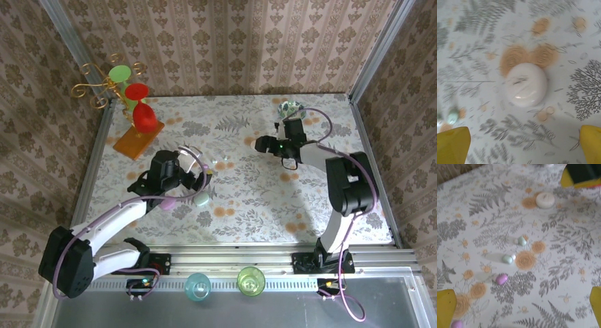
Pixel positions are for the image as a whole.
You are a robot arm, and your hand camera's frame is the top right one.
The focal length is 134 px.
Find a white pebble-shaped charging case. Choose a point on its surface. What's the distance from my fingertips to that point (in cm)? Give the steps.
Where the fingertips would meet: pixel (525, 132), depth ≈ 9.3 cm
White pebble-shaped charging case: pixel (526, 84), depth ≈ 13.7 cm
Forward = object depth - fingertip depth = 13.7 - 9.3 = 4.4 cm
Right of the fingertips ≈ 0.2 cm
Down from the fingertips ≈ -3.3 cm
Total distance = √(forward² + right² + down²) = √(4.4² + 0.2² + (-3.3)²) = 5.5 cm
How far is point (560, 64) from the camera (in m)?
0.14
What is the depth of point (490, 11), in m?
0.21
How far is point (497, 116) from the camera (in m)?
0.18
